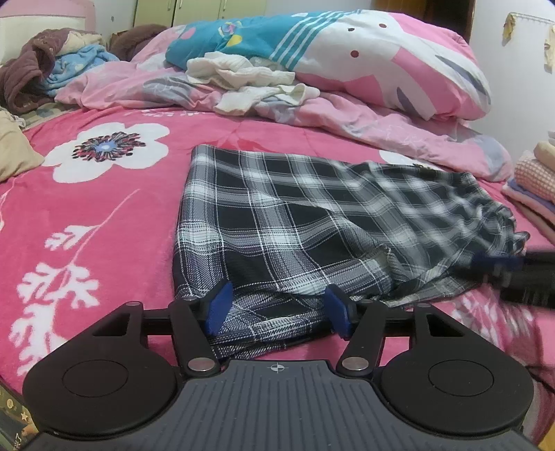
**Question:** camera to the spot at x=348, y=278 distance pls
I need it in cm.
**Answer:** 17.3 centimetres

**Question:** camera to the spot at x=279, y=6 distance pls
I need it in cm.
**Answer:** 169.8 centimetres

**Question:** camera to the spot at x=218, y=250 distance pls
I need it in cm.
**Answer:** 17.2 centimetres

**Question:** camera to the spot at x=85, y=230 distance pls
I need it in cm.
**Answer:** 17.9 centimetres

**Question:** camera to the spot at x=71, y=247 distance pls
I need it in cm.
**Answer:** 15.9 centimetres

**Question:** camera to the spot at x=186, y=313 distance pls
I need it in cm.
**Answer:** 8.9 centimetres

